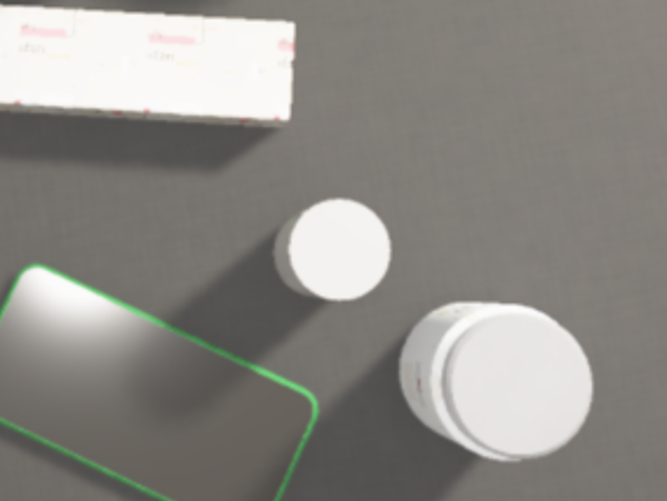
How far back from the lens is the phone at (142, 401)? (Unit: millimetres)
about 703 mm
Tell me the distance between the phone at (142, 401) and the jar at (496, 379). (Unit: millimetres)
about 171 mm
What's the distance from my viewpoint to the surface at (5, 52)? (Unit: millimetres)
about 672 mm
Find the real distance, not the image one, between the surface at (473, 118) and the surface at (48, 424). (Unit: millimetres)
about 246 mm
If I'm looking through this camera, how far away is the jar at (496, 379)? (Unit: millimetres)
about 626 mm
